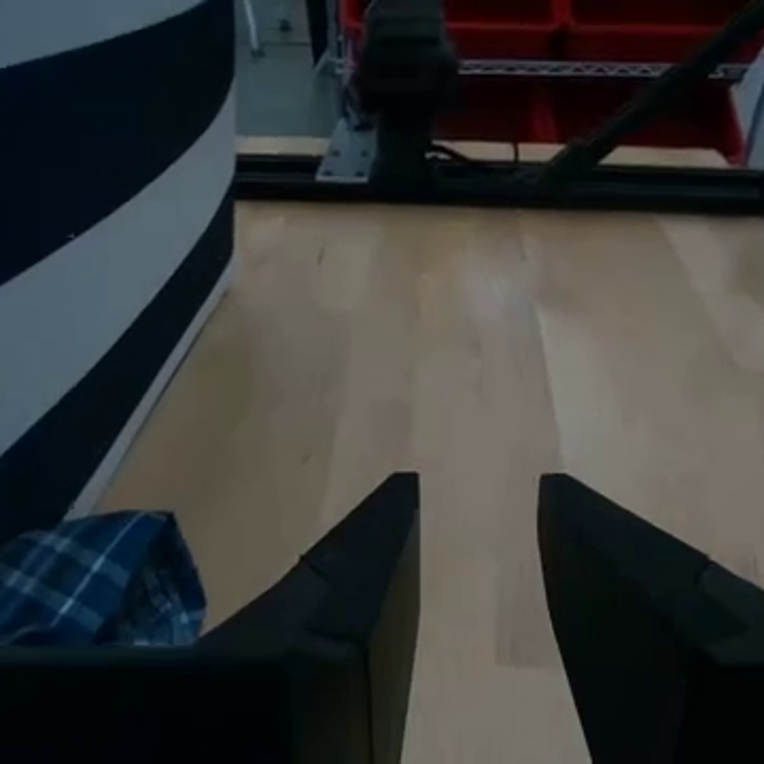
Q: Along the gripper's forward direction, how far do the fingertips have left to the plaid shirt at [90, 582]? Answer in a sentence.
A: Looking down the gripper's axis, the fingertips are behind the plaid shirt at [90, 582] by 11.6 centimeters.
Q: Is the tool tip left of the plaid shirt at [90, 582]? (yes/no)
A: No.
